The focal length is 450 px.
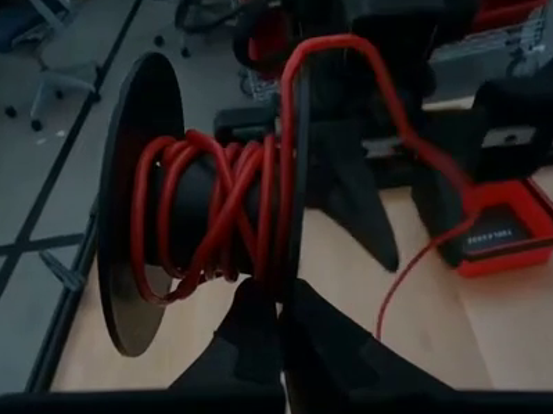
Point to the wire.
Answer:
(405, 121)

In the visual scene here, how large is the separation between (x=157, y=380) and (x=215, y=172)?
0.434 metres

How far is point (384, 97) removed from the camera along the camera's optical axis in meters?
0.236

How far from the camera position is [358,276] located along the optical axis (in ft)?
1.762

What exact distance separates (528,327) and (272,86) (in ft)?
5.309

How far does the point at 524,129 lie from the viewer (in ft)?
0.826

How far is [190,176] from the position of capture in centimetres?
11.7

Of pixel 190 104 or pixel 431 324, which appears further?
pixel 190 104

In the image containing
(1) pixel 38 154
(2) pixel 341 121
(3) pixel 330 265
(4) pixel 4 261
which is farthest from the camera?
(1) pixel 38 154

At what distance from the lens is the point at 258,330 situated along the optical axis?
7.6 cm

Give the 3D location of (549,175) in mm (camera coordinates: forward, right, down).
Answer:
(599, 348, -40)

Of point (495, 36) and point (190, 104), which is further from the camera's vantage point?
point (190, 104)

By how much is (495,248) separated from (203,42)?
2.894m

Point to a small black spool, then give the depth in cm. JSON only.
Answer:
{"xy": [207, 208], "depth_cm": 11.5}

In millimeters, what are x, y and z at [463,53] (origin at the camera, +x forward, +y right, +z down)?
(1864, 742, -613)

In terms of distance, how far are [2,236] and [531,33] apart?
94.15 inches

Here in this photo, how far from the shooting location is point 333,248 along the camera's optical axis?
0.574 metres

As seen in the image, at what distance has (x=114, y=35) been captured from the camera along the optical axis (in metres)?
3.426

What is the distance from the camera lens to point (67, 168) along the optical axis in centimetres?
225.3
